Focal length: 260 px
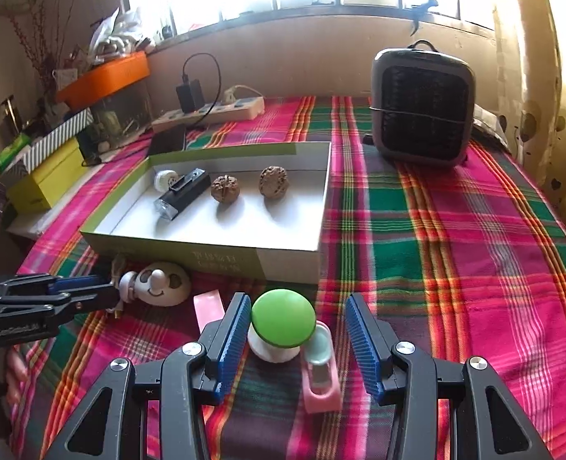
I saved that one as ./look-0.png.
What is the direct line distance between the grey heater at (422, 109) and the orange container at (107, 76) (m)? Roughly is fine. 0.62 m
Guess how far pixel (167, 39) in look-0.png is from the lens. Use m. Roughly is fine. 0.49 m
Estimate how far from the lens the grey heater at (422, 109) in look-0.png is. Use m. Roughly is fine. 0.22 m
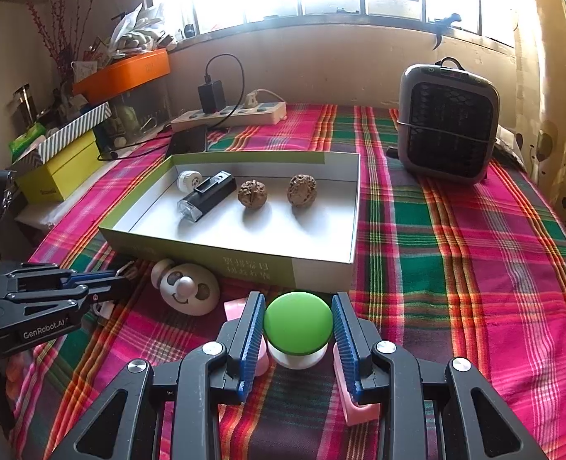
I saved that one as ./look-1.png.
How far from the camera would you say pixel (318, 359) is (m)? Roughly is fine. 0.12 m
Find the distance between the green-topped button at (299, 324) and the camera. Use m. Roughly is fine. 0.11 m
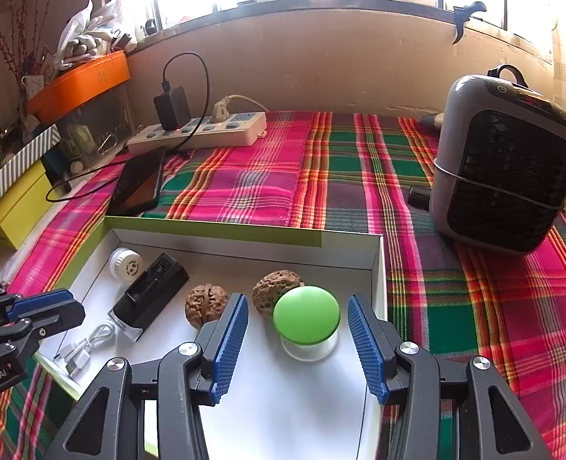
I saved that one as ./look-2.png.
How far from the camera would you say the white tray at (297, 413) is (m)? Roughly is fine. 0.11 m
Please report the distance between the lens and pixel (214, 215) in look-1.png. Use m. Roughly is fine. 0.25 m
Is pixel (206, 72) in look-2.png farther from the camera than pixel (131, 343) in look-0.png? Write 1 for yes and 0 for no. 1
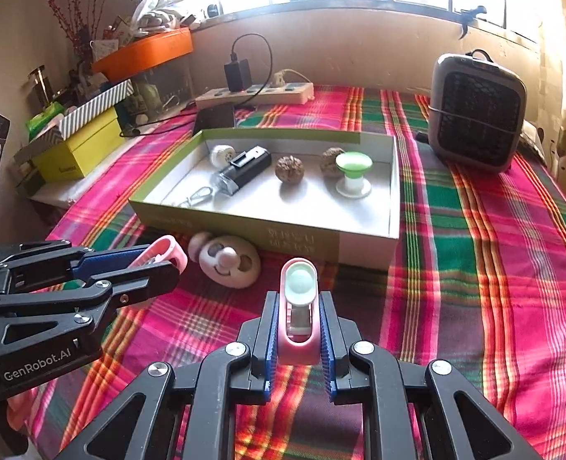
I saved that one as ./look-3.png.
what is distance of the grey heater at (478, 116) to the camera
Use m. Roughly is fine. 0.20 m
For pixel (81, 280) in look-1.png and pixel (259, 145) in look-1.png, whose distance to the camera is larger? pixel (259, 145) in look-1.png
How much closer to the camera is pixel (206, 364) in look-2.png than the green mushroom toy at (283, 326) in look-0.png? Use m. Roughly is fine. 0.04 m
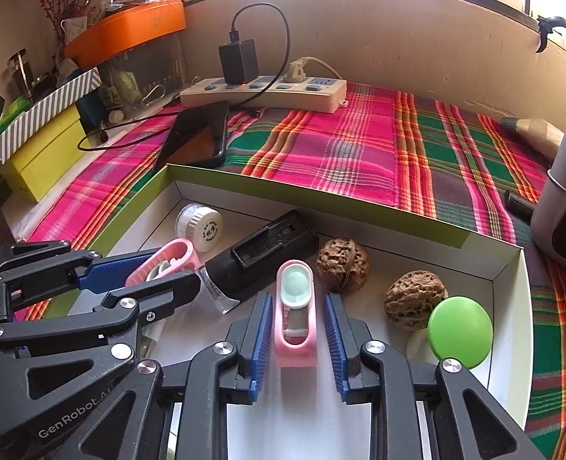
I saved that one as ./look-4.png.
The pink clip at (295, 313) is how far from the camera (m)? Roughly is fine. 0.11 m
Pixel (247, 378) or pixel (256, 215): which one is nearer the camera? pixel (247, 378)
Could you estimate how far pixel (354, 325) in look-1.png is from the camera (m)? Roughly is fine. 0.09 m
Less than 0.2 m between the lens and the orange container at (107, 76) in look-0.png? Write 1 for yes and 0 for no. 0
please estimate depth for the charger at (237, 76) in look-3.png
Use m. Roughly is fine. 0.45 m
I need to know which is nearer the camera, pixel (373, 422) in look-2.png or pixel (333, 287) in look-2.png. pixel (373, 422) in look-2.png
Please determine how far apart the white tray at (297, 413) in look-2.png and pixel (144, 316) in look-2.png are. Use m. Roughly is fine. 0.12 m
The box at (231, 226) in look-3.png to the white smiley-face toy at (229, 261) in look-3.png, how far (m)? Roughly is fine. 0.03 m
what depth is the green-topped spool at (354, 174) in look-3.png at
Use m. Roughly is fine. 0.22 m
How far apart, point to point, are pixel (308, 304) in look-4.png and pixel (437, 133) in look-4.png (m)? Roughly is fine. 0.26 m
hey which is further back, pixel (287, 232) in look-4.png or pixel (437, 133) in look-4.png pixel (437, 133) in look-4.png
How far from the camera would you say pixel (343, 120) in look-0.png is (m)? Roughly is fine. 0.39 m
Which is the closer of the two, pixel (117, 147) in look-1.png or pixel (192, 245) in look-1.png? pixel (192, 245) in look-1.png
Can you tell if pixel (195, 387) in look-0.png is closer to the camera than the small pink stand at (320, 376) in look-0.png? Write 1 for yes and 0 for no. 1
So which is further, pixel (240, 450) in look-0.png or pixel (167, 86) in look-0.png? pixel (167, 86) in look-0.png
